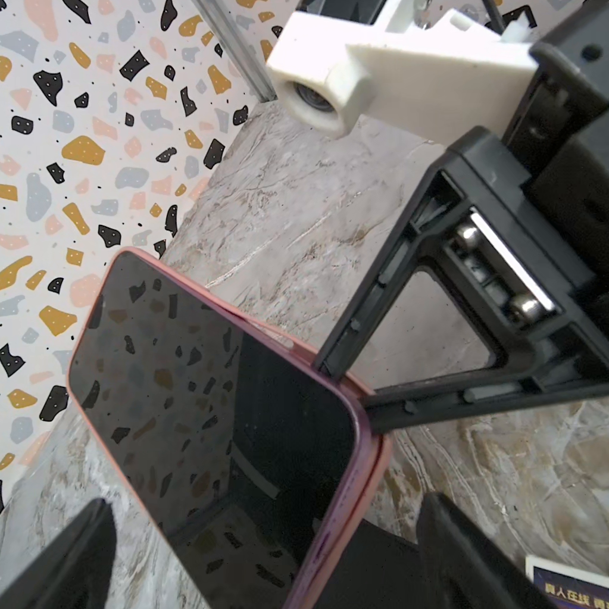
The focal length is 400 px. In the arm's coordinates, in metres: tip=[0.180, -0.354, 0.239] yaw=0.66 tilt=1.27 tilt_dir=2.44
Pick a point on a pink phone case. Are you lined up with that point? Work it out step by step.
Pink phone case: at (365, 471)
Spot straight below the gripper: (320, 553)
Gap right in the picture ≈ 0.017 m
Gap up in the picture ≈ 0.017 m
Picture right, in the arm's axes = (cos(yaw), sin(yaw)) = (cos(0.66), sin(0.66)) = (0.790, 0.613)
Picture up, in the arm's axes = (-sin(yaw), cos(yaw)) = (-0.613, 0.790)
Move = gap right * picture right + gap up * picture up = 0.017 * (0.790, 0.613) + 0.017 * (-0.613, 0.790) = (0.003, 0.024) m
Goal = tip + move = (0.180, -0.354) + (0.003, 0.024) = (0.183, -0.330) m
Length of the move = sqrt(0.003^2 + 0.024^2) = 0.024 m
Lined up (within 0.02 m)? 0.024 >= 0.02, so no
